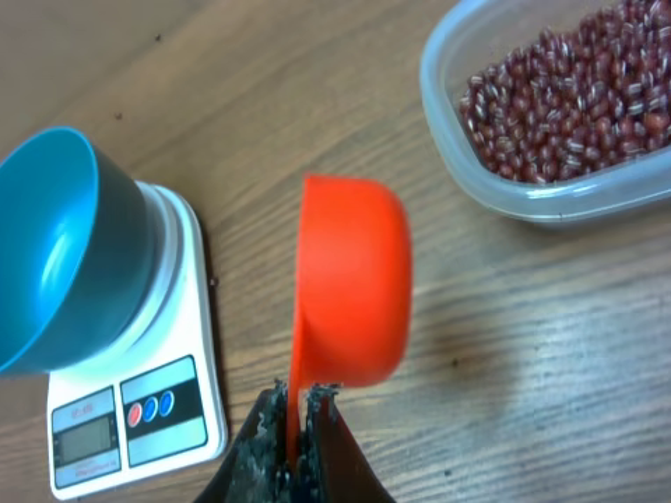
Between the point at column 448, row 292 and the orange scoop at column 352, row 281, the nearer to the camera turns out to be the orange scoop at column 352, row 281.
The estimated depth of the point at column 109, row 76 from the camera is 19.8 in.
The photo places the point at column 350, row 327 at a depth of 3.7 in.
The vector from the orange scoop at column 352, row 281 to the point at column 364, row 345 has a length of 0.6 in.
Of the two, the point at column 167, row 362 and the point at column 393, row 305, the one nearest the camera is the point at column 393, row 305.
